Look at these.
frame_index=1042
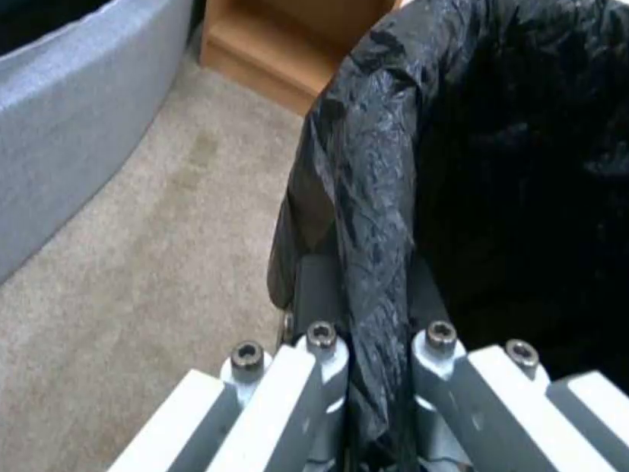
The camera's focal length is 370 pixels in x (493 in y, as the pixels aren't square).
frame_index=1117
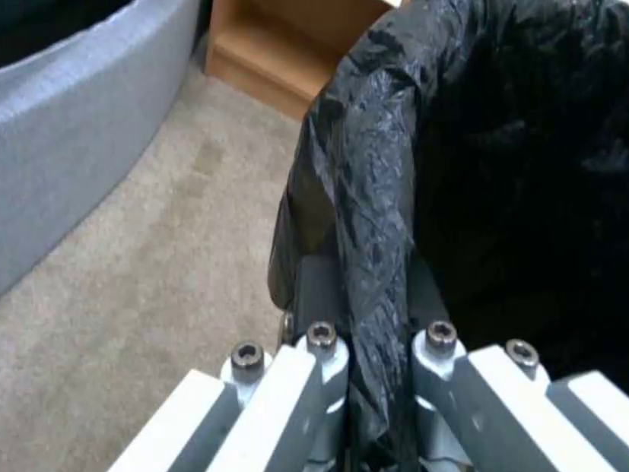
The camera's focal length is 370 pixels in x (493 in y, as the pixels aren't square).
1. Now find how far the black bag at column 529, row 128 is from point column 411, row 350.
About 13.2 cm apart.
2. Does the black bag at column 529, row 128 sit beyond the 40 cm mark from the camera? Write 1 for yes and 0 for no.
0
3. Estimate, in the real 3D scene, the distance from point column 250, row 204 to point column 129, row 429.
approx 35.8 cm
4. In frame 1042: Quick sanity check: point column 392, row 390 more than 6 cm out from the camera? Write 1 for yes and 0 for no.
1
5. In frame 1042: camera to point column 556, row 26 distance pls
The camera is 15.6 cm from point column 556, row 26.
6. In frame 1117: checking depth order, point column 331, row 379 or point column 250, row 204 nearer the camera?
Point column 331, row 379 is in front.
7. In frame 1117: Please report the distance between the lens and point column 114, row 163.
The camera is 57.7 cm from point column 114, row 163.
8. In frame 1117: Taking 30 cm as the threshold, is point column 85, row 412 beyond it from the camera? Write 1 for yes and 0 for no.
1
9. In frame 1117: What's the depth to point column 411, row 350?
8.8 cm, roughly.
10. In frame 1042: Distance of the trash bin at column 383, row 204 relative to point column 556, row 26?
Around 11.6 cm, point to point.
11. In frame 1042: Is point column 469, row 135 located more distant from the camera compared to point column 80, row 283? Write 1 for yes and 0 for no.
0
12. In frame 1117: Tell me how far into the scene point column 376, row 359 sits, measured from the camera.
Close to 8.5 cm.
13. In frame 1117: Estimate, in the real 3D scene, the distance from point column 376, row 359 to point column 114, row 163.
Somewhere around 59.5 cm.
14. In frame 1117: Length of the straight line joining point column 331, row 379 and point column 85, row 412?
Roughly 44.0 cm.
